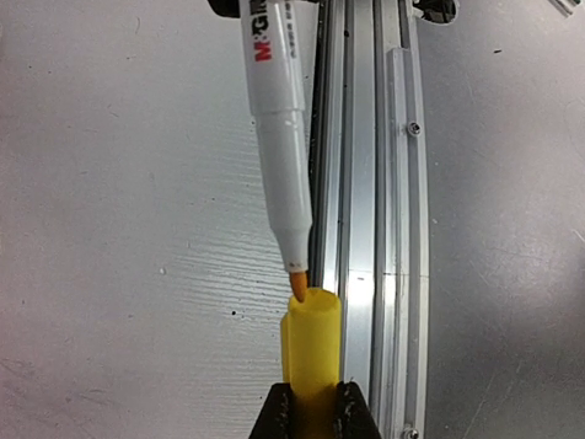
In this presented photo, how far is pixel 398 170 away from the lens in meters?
0.326

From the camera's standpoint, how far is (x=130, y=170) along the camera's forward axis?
0.265 metres

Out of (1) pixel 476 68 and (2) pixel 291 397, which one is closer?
(2) pixel 291 397

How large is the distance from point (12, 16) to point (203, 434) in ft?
1.097

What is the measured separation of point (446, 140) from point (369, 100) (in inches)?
3.24

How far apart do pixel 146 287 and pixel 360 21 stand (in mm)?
291

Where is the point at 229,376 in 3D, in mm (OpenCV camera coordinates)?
(-42, 102, 258)

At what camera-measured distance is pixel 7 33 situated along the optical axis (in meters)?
0.248

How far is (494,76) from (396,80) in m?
0.145

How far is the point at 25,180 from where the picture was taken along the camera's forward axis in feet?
0.781

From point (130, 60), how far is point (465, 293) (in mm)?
321

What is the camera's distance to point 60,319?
0.755ft

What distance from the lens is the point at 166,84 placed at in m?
0.286

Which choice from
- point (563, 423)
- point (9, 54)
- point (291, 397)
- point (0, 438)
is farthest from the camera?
point (563, 423)

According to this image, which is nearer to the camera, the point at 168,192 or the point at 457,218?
the point at 168,192

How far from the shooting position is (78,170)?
0.252 m

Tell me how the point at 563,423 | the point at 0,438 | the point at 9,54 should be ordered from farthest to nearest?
the point at 563,423 → the point at 9,54 → the point at 0,438

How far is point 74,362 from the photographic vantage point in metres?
0.227

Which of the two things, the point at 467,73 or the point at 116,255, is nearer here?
the point at 116,255

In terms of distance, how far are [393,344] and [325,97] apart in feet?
0.658

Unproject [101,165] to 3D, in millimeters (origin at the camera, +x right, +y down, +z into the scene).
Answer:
(-128, -34, 259)

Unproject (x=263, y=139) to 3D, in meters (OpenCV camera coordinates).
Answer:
(-0.005, -0.014, 0.073)

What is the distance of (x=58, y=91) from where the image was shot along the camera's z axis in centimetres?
25.7
